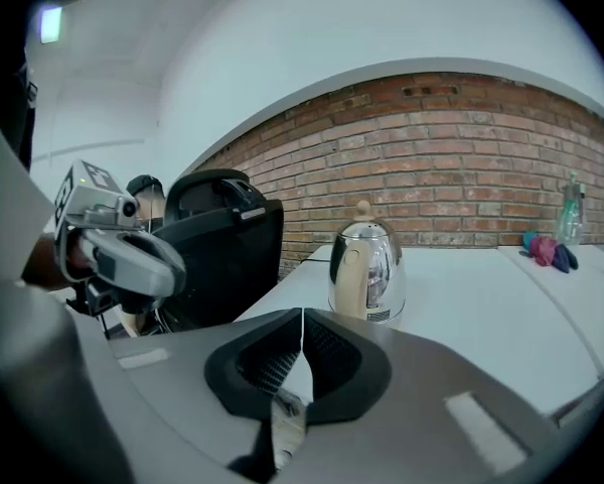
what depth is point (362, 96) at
44.9 cm
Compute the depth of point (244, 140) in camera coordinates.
83.1 cm
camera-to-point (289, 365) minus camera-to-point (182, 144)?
-93.3 cm
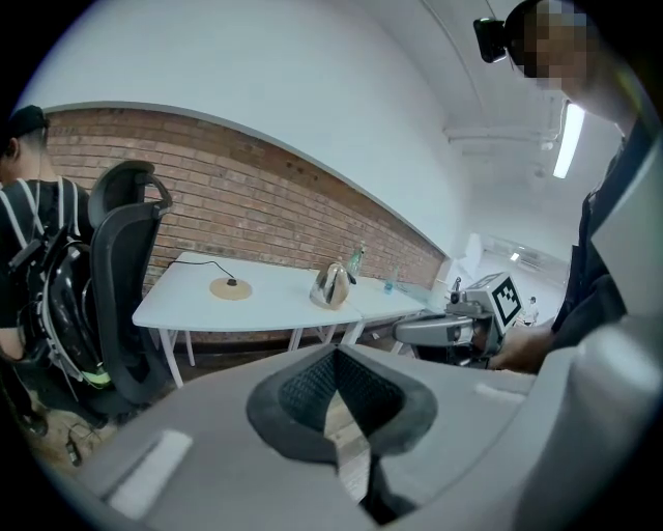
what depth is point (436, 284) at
134.1 cm
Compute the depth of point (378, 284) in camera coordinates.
140.9 cm
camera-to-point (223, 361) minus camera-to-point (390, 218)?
-62.1 cm
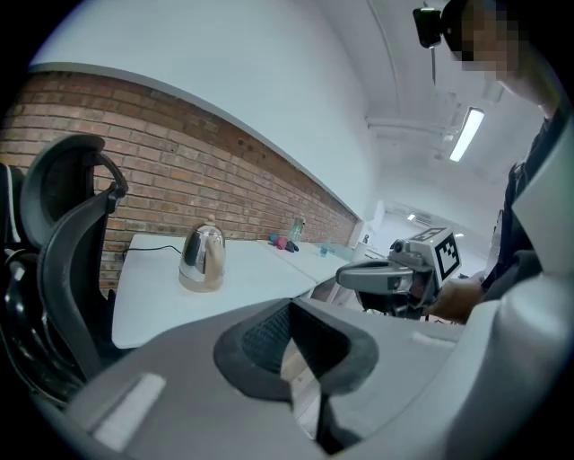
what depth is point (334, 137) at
120.2 cm
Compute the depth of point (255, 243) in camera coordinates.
101.0 cm
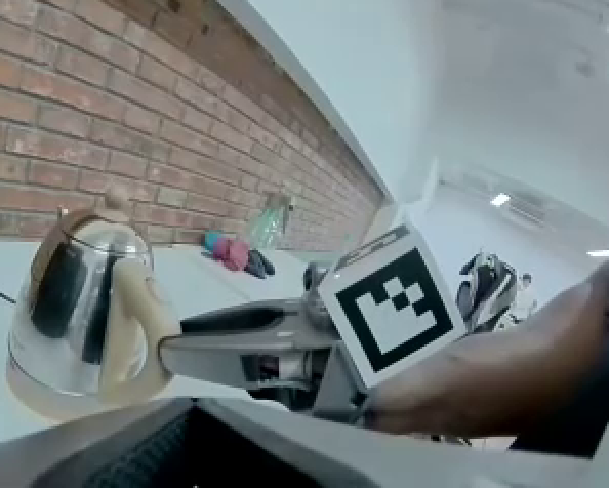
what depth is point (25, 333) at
20.5 cm
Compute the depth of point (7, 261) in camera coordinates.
38.3 cm
